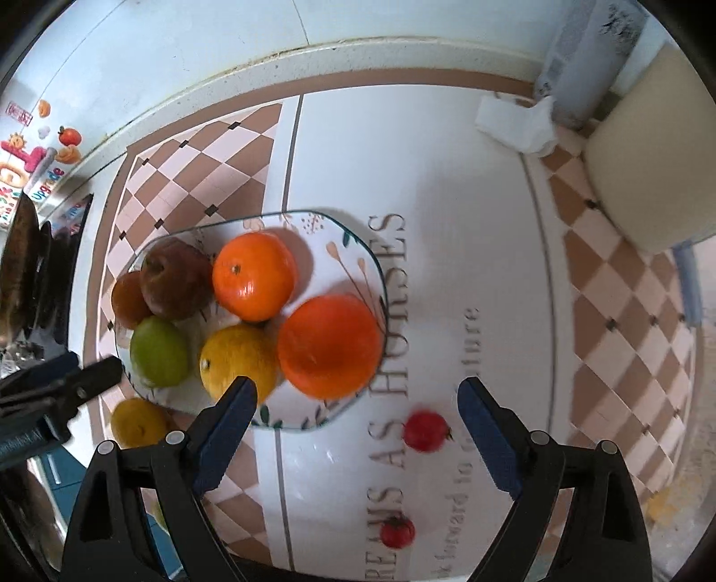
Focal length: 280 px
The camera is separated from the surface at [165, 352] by 6.7 in.
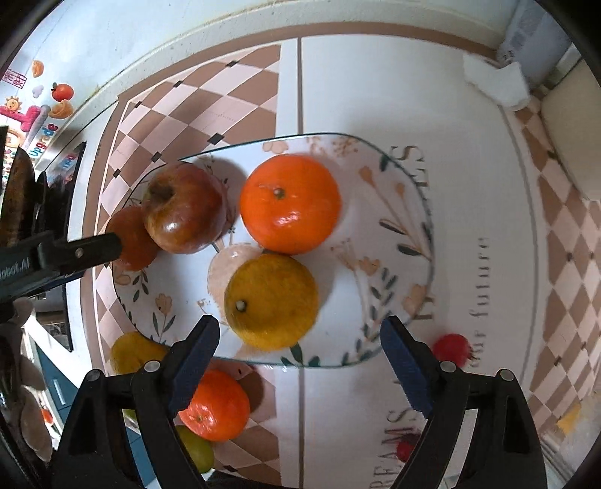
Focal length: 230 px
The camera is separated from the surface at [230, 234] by 7.0 in.
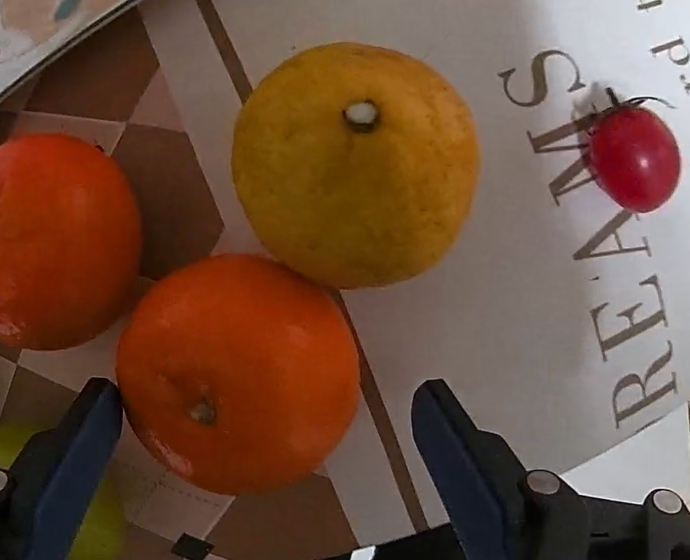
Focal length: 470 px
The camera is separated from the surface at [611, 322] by 5.3 in.
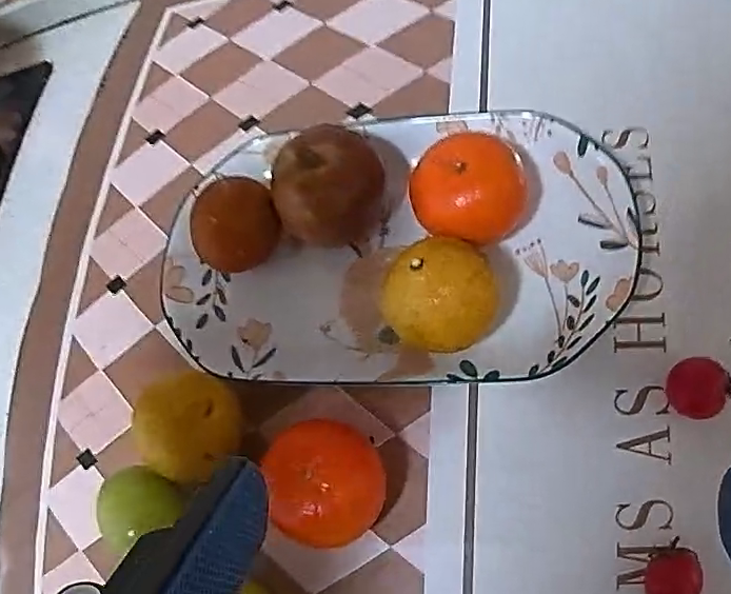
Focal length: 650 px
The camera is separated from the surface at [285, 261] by 15.4 in.
